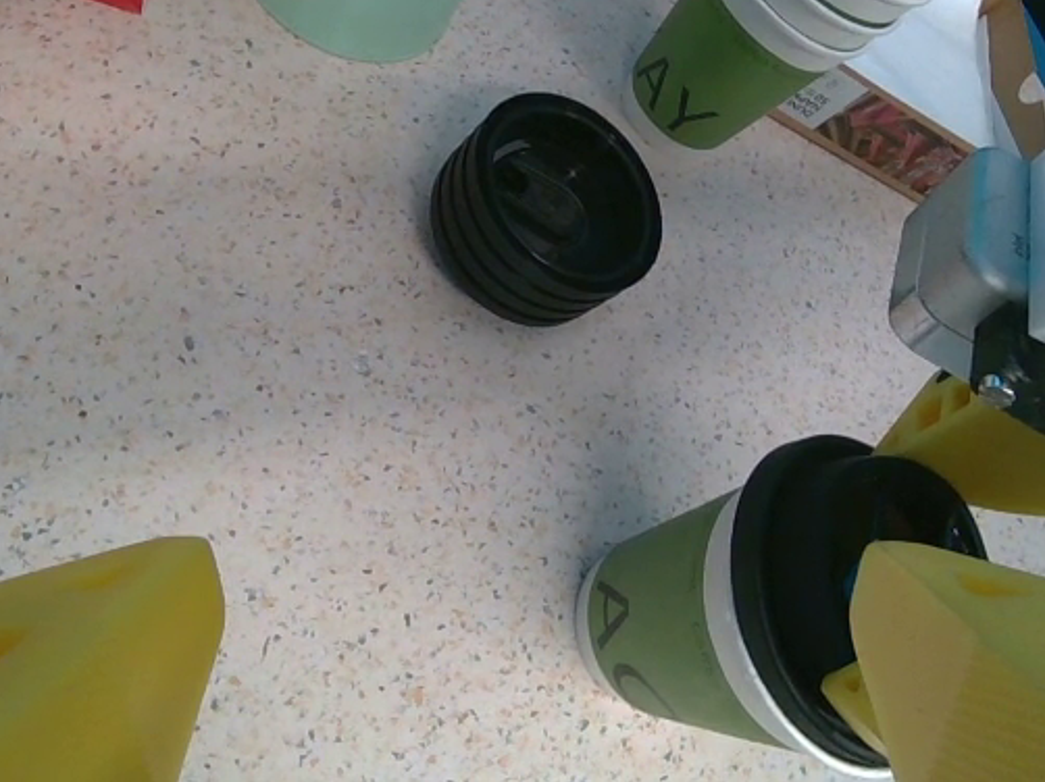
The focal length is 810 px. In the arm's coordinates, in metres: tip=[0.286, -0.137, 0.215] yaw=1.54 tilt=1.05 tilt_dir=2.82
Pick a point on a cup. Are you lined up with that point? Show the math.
Cup: at (721, 61)
Where the gripper would land if it went straight down: (241, 671)
Gap right in the image ≈ 0.158 m
Gap up in the image ≈ 0.260 m
Image right, in the arm's axes = (cos(yaw), sin(yaw)) = (cos(1.54), sin(1.54)) = (0.031, 1.000)
Image up, in the arm's axes = (-sin(yaw), cos(yaw)) = (-1.000, 0.031)
Move = gap right × image right + gap up × image up = 0.158 × (0.031, 1.000) + 0.260 × (-1.000, 0.031) = (-0.255, 0.166) m
Target = tip + move = (0.286, -0.137) + (-0.255, 0.166) = (0.031, 0.029) m
Distance to move = √((-0.255)² + 0.166²) = 0.304 m
Lined up (within 0.02 m)? 0.304 ≥ 0.02, so no
